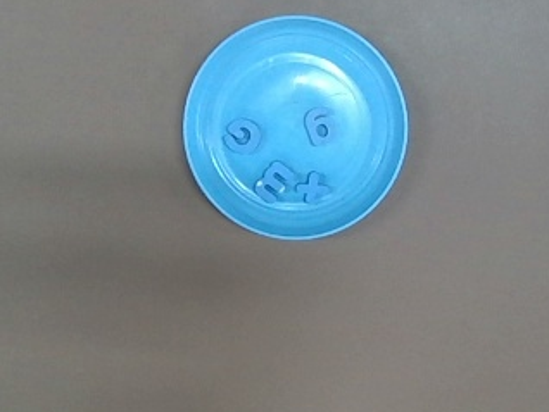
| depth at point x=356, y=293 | 0.636 m. |
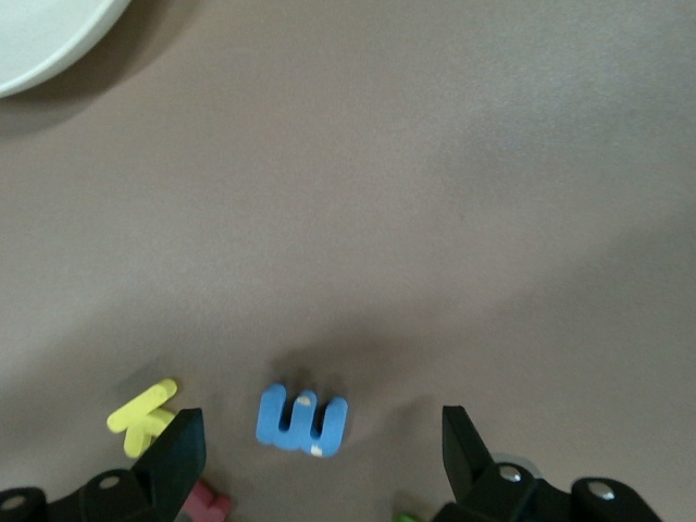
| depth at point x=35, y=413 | 0.199 m. |
